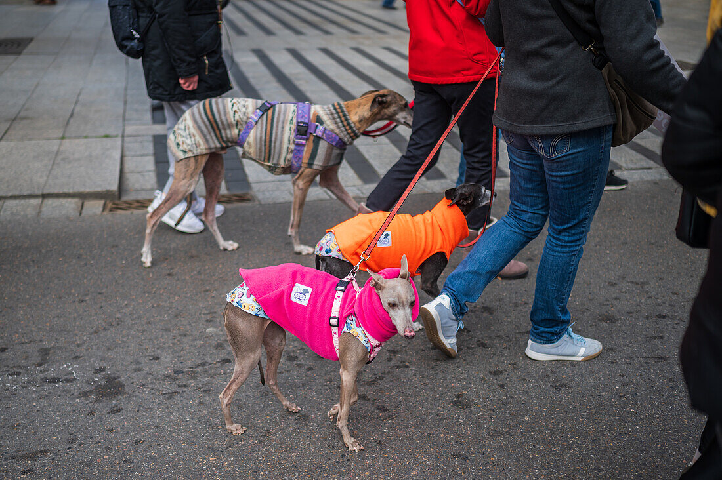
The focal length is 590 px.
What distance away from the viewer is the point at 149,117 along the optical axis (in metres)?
7.51

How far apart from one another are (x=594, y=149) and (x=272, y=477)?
6.57ft

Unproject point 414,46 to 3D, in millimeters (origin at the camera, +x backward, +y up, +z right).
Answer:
(-3695, 1210, 335)

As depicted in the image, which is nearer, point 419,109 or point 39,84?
point 419,109

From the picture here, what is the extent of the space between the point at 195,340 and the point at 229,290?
59 centimetres

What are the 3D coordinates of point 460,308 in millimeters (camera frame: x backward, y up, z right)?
(-3123, -363, 526)

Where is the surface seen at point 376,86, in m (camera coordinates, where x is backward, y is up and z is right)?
(-8.98, 2.34, 0.23)

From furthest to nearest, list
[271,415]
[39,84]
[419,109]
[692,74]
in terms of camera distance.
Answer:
[39,84], [419,109], [271,415], [692,74]

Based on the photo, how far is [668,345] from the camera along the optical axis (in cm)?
334

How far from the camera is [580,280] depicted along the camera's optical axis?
4090 millimetres

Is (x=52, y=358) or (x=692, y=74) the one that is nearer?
(x=692, y=74)

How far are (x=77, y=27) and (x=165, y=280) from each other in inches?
444

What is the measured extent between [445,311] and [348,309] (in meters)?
0.77

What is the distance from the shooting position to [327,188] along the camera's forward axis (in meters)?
4.55

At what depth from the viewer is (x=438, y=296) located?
123 inches

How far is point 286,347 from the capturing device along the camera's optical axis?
3.40m

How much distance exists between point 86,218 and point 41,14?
12.4 meters

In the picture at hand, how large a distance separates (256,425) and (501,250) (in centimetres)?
150

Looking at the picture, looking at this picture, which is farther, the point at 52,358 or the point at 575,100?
the point at 52,358

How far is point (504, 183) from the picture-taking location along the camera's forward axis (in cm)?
584

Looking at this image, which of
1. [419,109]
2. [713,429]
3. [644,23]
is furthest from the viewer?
[419,109]

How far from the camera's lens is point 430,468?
2.53m

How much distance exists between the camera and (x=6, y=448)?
8.56 feet
